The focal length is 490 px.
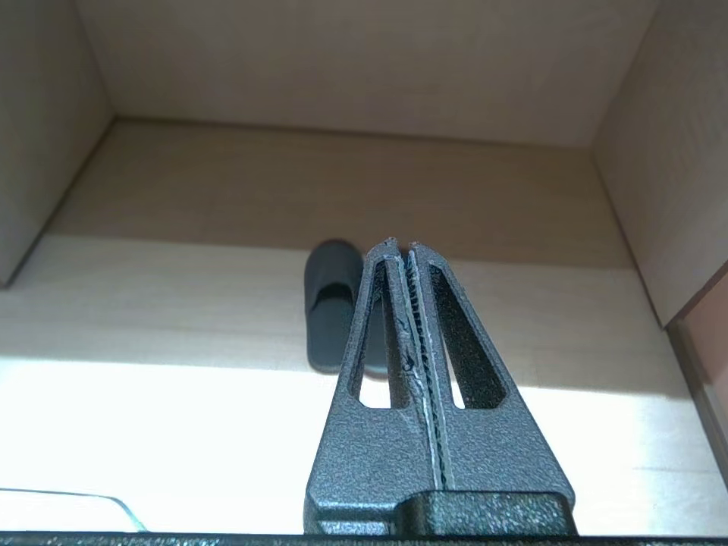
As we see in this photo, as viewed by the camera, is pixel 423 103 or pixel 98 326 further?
pixel 423 103

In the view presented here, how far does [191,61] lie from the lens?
1069 millimetres

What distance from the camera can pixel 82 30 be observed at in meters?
1.018

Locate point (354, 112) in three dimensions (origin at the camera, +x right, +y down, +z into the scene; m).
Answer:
(-0.022, -0.374, 1.139)

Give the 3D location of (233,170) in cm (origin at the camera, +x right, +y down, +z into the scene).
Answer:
(-28.6, -22.8, 108.2)

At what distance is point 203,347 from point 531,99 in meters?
0.865

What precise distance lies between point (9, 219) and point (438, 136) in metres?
0.891

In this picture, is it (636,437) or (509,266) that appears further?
(509,266)

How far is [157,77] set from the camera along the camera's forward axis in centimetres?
110.1

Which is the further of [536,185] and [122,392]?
[536,185]

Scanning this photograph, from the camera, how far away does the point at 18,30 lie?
2.756 ft

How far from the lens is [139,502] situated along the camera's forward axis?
663 mm

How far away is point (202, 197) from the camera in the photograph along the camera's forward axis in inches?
40.45

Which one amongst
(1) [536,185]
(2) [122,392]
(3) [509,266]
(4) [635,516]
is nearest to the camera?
(4) [635,516]

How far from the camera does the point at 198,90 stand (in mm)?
1122

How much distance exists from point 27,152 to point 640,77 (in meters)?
1.182

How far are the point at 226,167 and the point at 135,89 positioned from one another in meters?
0.297

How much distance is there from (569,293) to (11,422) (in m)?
0.944

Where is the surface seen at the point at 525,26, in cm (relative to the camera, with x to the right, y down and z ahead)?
(32.4, -49.3, 97.1)

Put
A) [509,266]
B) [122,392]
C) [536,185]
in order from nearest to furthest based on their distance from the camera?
[122,392] < [509,266] < [536,185]

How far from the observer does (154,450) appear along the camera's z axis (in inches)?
27.83

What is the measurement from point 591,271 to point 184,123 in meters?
0.967

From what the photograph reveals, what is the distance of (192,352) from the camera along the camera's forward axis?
2.651ft
